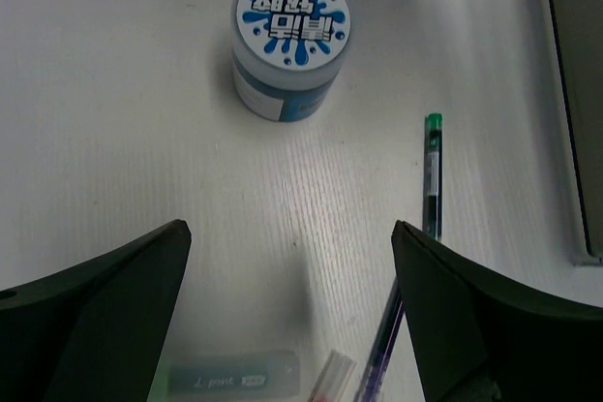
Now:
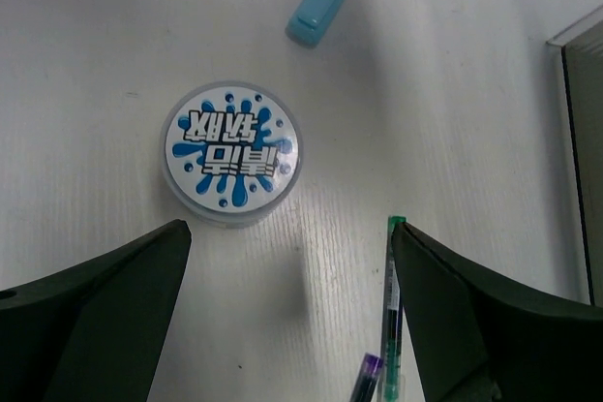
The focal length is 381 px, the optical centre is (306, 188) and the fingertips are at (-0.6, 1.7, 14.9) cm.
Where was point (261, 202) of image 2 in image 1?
[320, 62]
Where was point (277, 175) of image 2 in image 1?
[333, 40]
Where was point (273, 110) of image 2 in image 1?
out of view
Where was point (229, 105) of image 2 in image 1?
out of view
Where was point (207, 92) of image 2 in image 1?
out of view
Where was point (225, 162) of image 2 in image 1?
[288, 28]
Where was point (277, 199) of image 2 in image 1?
[334, 60]
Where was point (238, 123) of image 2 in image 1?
out of view
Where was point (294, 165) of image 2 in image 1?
[347, 32]
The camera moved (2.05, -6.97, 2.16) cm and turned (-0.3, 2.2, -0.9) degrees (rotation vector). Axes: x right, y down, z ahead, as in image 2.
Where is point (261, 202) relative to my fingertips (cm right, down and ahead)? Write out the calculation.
Same point in image 1: (320, 62)
Lens distortion: small
Corrected for the turn = (320, 62) rotated by (0.3, -2.2, 0.9) degrees = (307, 60)
Parallax in y = 60 − 202 = -142 px
Pixels from centre = 60 − 188 = -128 px
Depth = (focal length × move down − pixels from centre × move ahead) / parallax = (381 × (-6.97) − (-128) × 2.16) / (-142) = (-2655.57 − (-276.48)) / (-142) = -2379.09 / (-142) = 16.8 cm
Right of the camera = (x − centre x) × depth / focal length = (261 − 306) × 16.8 / 381 = -2.0 cm
Down from the camera = (y − centre y) × depth / focal length = (202 − 188) × 16.8 / 381 = 0.6 cm
From the fingertips = (right, down, depth) − fingertips = (-2.0, 0.6, 16.8) − (-0.6, 1.7, 14.9) = (-1.4, -1.1, 1.9) cm
If I closed now, would that point be between the fingertips? no
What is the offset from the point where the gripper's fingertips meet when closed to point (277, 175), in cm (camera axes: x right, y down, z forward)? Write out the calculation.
Same point in image 1: (333, 40)
Lens distortion: small
Corrected for the turn = (333, 40) rotated by (0.3, -2.2, 0.9) degrees = (321, 38)
Parallax in y = 38 − 175 = -137 px
Pixels from centre = 38 − 188 = -150 px
Depth = (focal length × move down − pixels from centre × move ahead) / parallax = (381 × (-6.97) − (-150) × 2.16) / (-137) = (-2655.57 − (-324)) / (-137) = -2331.57 / (-137) = 17.0 cm
Right of the camera = (x − centre x) × depth / focal length = (277 − 306) × 17.0 / 381 = -1.3 cm
Down from the camera = (y − centre y) × depth / focal length = (175 − 188) × 17.0 / 381 = -0.6 cm
From the fingertips = (right, down, depth) − fingertips = (-1.3, -0.6, 17.0) − (-0.6, 1.7, 14.9) = (-0.7, -2.3, 2.1) cm
If I closed now, would that point be between the fingertips? no
